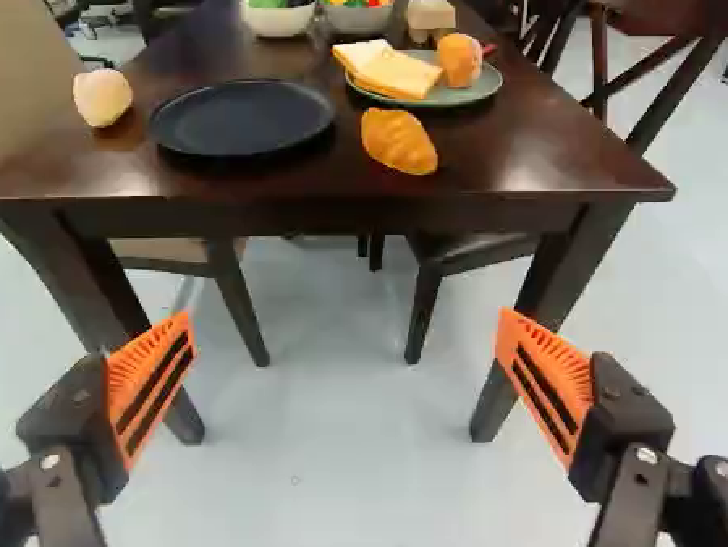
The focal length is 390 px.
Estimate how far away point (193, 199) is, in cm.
41.2
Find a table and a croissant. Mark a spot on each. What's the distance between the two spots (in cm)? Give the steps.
Table: at (549, 156), depth ≈ 47.2 cm
Croissant: at (397, 141), depth ≈ 43.3 cm
Gap in the image plane ≈ 19.2 cm
Depth gap = 47.2 - 43.3 = 3.9 cm
Total distance = sqrt(gap in the image plane^2 + depth gap^2) = sqrt(19.2^2 + 3.9^2) = 19.6 cm
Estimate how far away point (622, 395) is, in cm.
11.5
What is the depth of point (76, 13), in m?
2.619
